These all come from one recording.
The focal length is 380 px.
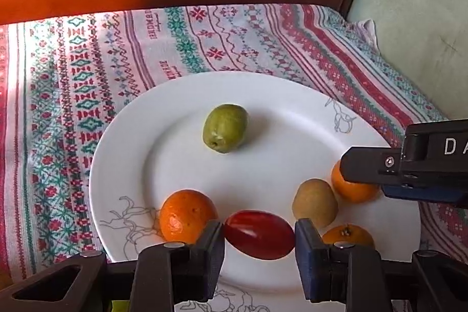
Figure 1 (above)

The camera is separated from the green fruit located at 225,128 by 0.23 meters.
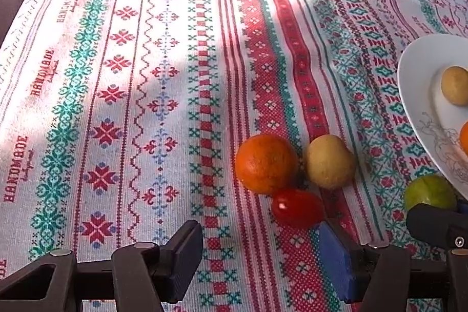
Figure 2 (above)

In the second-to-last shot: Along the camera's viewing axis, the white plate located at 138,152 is 0.22 meters out.
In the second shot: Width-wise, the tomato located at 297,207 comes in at 0.03 meters.
